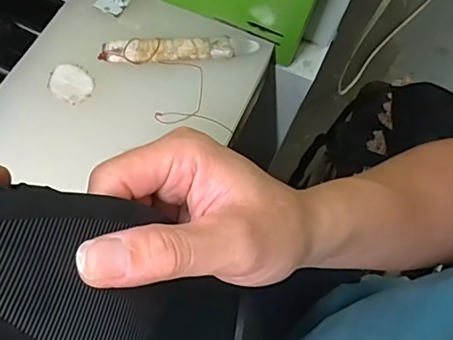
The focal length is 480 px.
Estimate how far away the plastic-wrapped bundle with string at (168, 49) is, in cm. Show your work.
Opposite edges: (100, 52), (258, 49)
Actual size ≈ 16.9 cm
Apparent size = sqrt((258 - 100)^2 + (52 - 49)^2) = 158 px
Distance = focal length * actual size / apparent size = 480 * 16.9 / 158 = 51.3 cm
